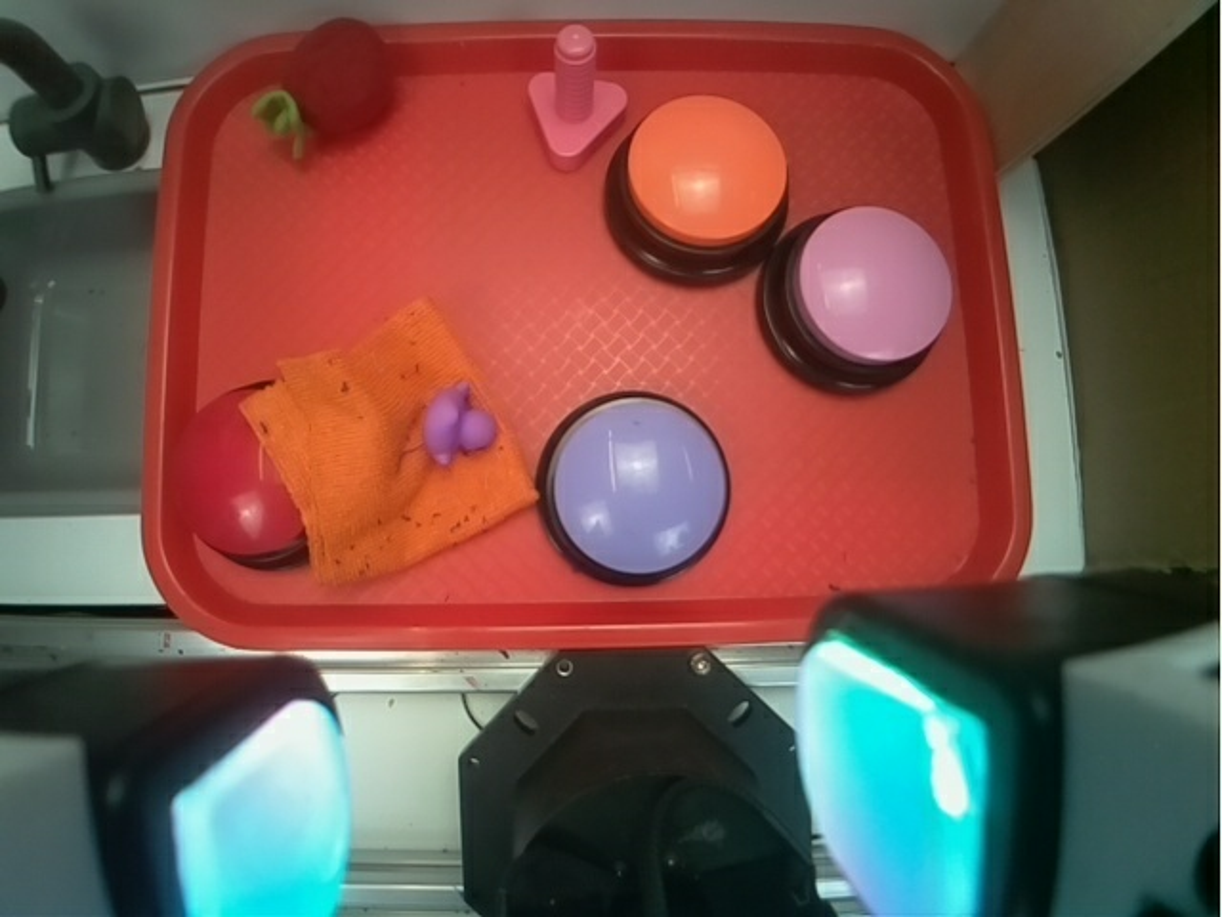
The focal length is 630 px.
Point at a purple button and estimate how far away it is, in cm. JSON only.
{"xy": [634, 484], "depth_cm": 25.5}
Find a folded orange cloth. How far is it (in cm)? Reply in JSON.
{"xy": [380, 447], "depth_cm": 24.7}
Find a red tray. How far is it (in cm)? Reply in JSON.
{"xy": [575, 251], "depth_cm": 29.8}
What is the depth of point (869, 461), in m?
0.294
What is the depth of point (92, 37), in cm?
28.0
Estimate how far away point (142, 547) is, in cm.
26.7
